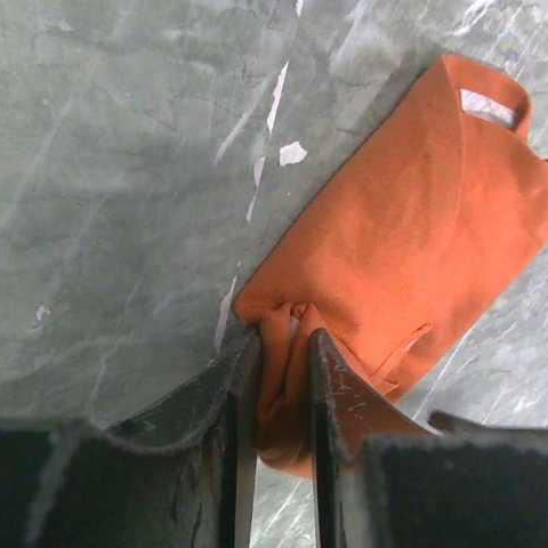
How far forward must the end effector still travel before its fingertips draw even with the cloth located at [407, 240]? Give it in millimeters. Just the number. 25
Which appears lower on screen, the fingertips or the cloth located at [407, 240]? the fingertips
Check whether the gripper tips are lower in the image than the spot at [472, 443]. no
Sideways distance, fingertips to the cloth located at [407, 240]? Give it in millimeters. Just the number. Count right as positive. 37
